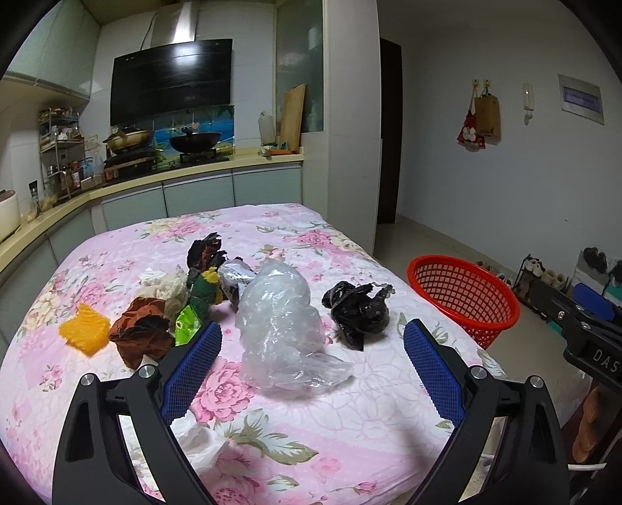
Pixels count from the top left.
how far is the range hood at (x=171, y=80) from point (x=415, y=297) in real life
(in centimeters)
172.2 cm.
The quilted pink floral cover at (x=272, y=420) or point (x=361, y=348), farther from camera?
Point (x=361, y=348).
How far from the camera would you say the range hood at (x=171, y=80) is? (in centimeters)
101.0 cm.
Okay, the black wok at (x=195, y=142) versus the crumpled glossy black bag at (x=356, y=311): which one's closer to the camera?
The crumpled glossy black bag.
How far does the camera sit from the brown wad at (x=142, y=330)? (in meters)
0.152 m.
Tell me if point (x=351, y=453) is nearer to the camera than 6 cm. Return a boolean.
False
